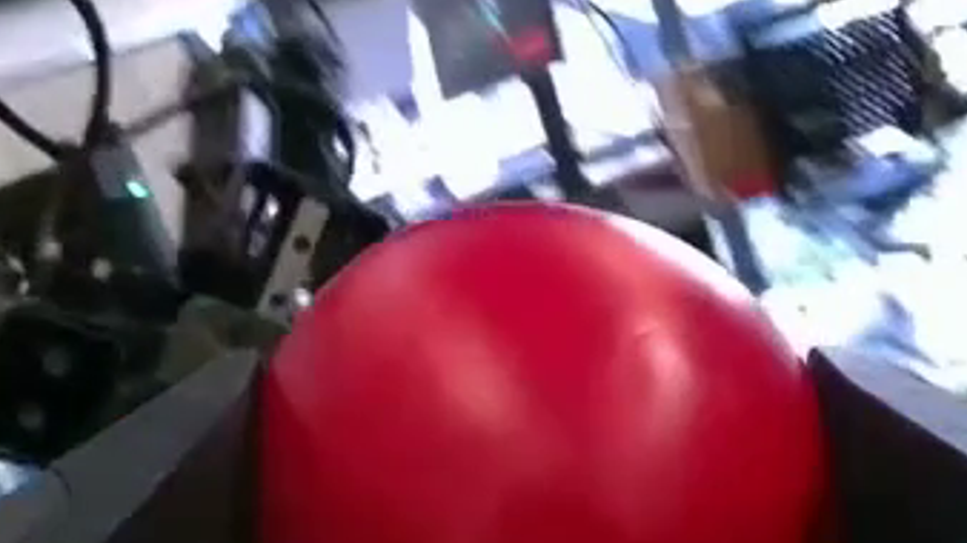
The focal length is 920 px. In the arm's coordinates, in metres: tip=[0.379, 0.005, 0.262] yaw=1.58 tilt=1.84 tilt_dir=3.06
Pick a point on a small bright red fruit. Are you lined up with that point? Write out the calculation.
Small bright red fruit: at (545, 472)
Where the gripper would land if it went straight down: (563, 385)
Error right in the picture ≈ -0.005 m
Error up in the picture ≈ -0.024 m
Picture right, in the arm's axes = (cos(yaw), sin(yaw)) = (cos(1.58), sin(1.58)) = (-0.009, 1.000)
Picture up, in the arm's axes = (-sin(yaw), cos(yaw)) = (-1.000, -0.009)
Move = error right · picture right + error up · picture up = -0.005 · (-0.009, 1.000) + (-0.024) · (-1.000, -0.009) = (0.024, -0.005) m
Goal = tip + move = (0.379, 0.005) + (0.024, -0.005) = (0.403, 0.000) m
Distance to move = √(0.024² + (-0.005)²) = 0.025 m
Lined up (within 0.02 m)? 0.025 ≥ 0.02, so no
